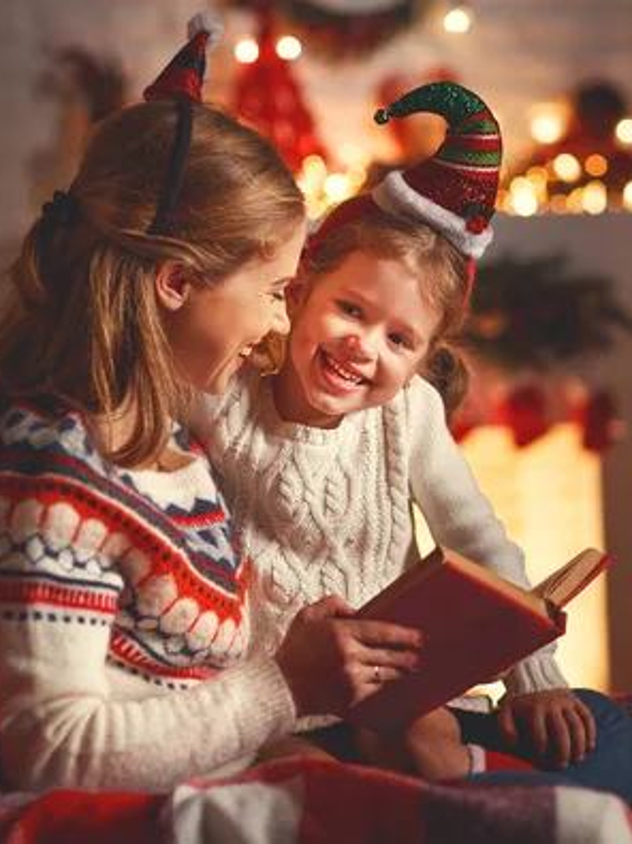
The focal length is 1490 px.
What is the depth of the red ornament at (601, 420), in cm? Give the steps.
Edges: (596, 386), (604, 454)
Real size ≈ 16.7 cm
Size in pixels = √((604 − 596)² + (454 − 386)²) = 68 px
Depth = focal length × real size / size in pixels = 1490 × 16.7 / 68 = 365.9 cm
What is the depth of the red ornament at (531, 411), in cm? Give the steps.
Edges: (527, 382), (527, 446)
Real size ≈ 15.4 cm
Size in pixels = 446 − 382 = 64 px
Depth = focal length × real size / size in pixels = 1490 × 15.4 / 64 = 358.5 cm
